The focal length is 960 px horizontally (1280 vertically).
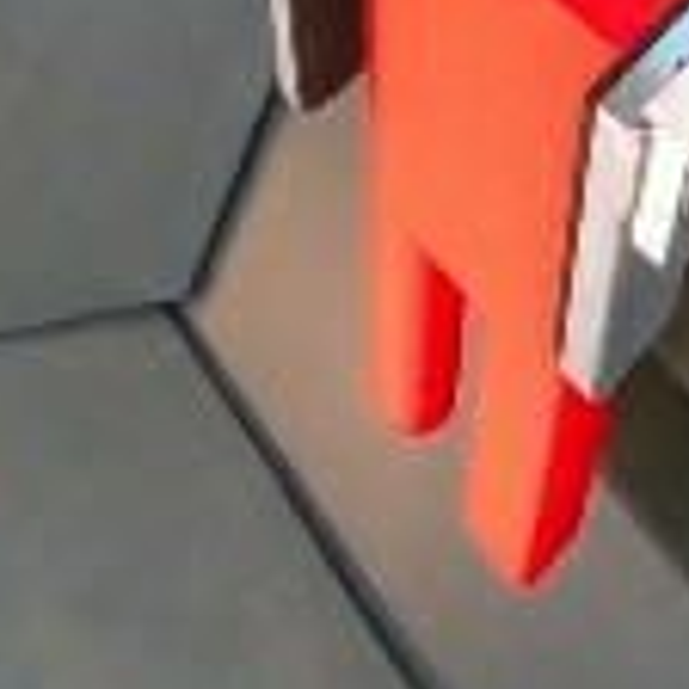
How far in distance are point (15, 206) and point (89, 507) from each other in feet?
0.38

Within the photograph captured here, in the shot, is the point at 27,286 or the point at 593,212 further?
the point at 27,286

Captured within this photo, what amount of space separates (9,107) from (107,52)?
0.05 meters

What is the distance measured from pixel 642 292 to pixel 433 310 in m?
0.07

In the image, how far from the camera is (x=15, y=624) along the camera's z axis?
433 millimetres

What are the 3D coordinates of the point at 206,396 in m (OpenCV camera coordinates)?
(-0.066, 0.019, 0.473)

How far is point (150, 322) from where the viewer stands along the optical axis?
0.50 m

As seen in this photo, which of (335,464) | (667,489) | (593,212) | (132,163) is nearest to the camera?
(593,212)

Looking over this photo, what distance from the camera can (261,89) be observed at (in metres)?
0.45

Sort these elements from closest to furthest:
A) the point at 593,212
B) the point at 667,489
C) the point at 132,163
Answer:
1. the point at 593,212
2. the point at 667,489
3. the point at 132,163

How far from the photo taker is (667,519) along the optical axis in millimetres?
303

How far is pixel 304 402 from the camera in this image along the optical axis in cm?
44.6

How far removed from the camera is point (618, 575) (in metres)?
0.35

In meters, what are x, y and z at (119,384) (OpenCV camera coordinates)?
(-0.109, 0.015, 0.482)

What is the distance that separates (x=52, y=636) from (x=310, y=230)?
0.18m

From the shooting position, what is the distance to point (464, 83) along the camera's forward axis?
0.437 ft

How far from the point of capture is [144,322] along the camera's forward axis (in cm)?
49.7

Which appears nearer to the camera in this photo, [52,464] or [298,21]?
[298,21]

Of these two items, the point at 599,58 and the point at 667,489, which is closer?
the point at 599,58

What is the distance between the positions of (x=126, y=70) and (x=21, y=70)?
0.05 m

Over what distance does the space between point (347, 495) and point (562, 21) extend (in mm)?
328

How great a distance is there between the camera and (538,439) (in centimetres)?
15.9

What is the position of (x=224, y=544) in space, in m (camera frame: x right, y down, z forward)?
(-0.053, 0.068, 0.438)
